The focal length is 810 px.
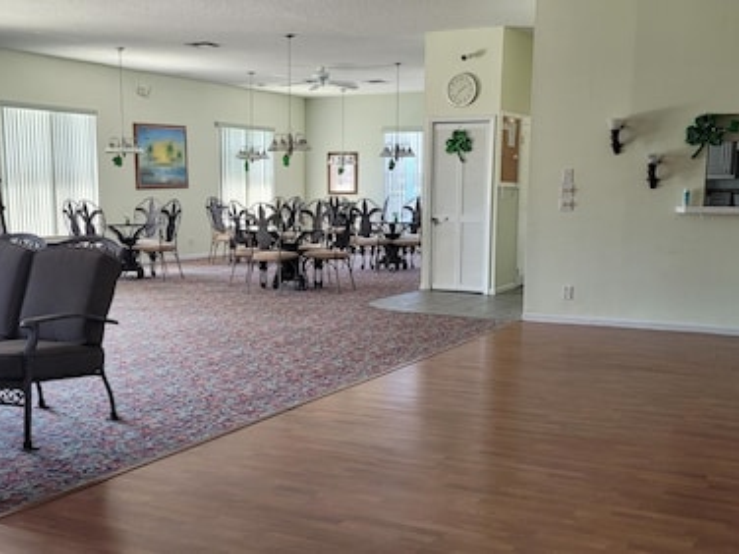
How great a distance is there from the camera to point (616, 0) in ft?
21.7

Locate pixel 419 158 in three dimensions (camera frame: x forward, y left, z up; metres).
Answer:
(15.14, -0.91, 2.20)

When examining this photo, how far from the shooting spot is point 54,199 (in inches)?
416

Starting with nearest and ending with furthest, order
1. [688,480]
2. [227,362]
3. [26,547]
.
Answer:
[26,547]
[688,480]
[227,362]

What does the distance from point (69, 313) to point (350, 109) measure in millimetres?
12167

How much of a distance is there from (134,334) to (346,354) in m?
1.84

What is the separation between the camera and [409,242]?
442 inches

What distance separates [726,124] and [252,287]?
5074 millimetres

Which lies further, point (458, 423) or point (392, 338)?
point (392, 338)

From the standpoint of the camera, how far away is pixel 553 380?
501 centimetres

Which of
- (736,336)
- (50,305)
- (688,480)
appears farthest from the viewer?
(736,336)

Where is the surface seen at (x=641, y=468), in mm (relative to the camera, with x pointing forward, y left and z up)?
(3473, -1123, -795)

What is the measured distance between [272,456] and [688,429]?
6.66 ft

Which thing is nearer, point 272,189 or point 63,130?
point 63,130

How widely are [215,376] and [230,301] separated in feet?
10.6

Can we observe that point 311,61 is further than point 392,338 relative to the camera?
Yes

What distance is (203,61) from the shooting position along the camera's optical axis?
11005mm

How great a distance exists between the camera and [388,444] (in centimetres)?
372

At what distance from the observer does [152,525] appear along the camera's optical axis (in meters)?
2.77

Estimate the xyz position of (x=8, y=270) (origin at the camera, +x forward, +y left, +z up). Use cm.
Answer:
(411, 188, 4)

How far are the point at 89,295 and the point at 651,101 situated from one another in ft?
15.6

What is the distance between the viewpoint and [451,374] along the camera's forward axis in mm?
5109

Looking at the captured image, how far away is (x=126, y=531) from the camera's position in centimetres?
272
